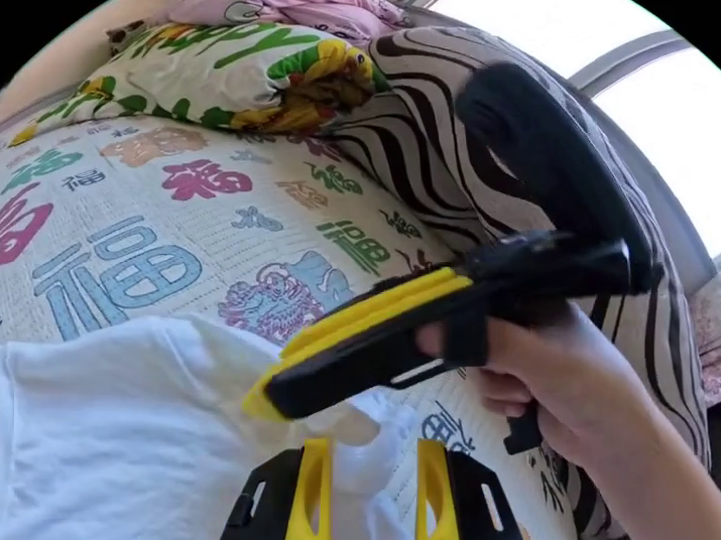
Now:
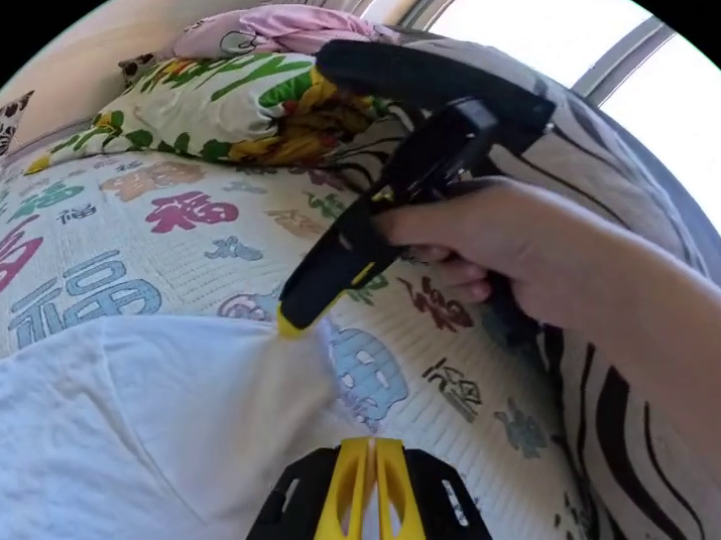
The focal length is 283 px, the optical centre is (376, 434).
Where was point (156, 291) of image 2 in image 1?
[193, 257]
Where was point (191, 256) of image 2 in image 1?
[218, 225]
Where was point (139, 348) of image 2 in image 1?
[191, 309]
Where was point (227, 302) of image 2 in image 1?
[262, 270]
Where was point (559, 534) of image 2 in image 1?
[534, 472]
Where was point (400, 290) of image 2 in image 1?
[401, 262]
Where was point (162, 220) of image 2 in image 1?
[180, 187]
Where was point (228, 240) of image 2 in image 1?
[249, 210]
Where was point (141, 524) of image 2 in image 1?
[223, 461]
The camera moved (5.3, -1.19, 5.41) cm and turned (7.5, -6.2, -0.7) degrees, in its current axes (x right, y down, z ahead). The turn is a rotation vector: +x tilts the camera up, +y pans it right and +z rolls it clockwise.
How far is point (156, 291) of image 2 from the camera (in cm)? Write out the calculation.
Match in image 1: (193, 257)
Lens distortion: too large to triangulate
Depth by eye ≈ 19.7 cm
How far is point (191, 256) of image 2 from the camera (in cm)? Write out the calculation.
Match in image 1: (218, 225)
Lens distortion: too large to triangulate
Depth by eye ≈ 23.3 cm
